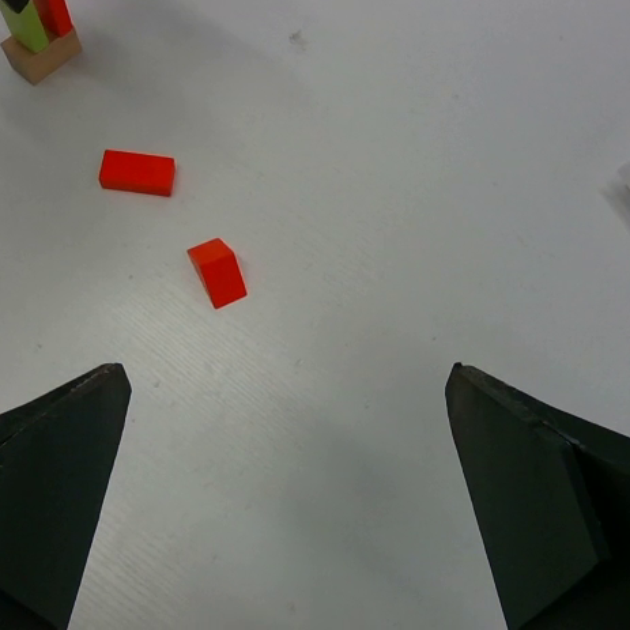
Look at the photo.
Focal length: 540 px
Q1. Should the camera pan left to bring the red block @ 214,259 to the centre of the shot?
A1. yes

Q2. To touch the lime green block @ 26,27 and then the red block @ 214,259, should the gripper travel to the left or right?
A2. right

